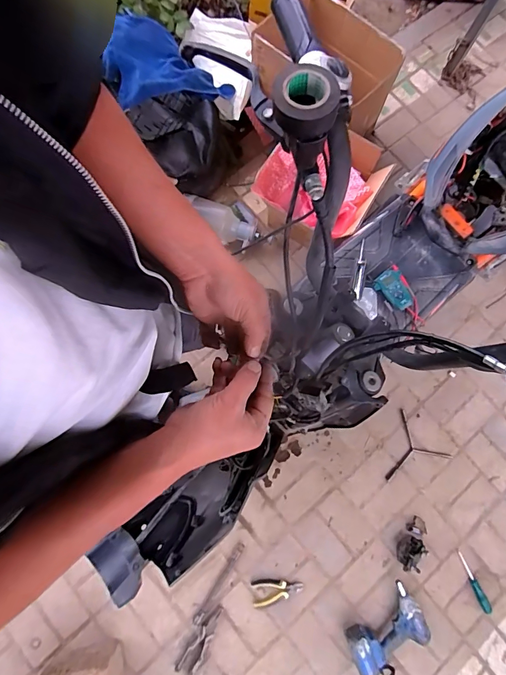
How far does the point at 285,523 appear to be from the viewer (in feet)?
4.37

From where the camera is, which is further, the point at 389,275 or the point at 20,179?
the point at 389,275

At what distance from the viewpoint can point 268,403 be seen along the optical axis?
0.41 metres

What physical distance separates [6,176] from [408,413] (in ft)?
4.54

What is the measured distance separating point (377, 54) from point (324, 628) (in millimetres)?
1944

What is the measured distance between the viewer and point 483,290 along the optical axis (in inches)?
55.34

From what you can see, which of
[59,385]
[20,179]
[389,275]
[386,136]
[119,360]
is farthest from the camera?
[386,136]

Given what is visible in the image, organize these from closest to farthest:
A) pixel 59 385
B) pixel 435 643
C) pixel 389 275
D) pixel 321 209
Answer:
1. pixel 59 385
2. pixel 321 209
3. pixel 389 275
4. pixel 435 643

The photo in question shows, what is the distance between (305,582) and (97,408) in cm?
125.0

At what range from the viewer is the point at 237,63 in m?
0.42

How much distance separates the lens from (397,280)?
101.2cm

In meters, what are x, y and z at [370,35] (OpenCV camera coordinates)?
(0.407, -1.039, 1.197)

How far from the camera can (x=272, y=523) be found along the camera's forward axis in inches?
52.87

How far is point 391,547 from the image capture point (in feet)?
4.27

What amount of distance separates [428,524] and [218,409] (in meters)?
1.24

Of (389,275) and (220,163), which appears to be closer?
(389,275)

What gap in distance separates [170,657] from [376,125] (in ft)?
6.89

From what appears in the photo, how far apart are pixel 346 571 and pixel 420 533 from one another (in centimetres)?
27.2

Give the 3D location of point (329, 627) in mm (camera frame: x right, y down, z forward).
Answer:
(262, 922, 1314)

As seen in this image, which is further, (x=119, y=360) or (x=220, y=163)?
(x=220, y=163)

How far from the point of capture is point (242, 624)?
1343 millimetres

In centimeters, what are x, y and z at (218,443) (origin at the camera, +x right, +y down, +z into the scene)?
(-2.8, 9.5, 37.2)

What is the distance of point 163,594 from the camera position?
1385 mm
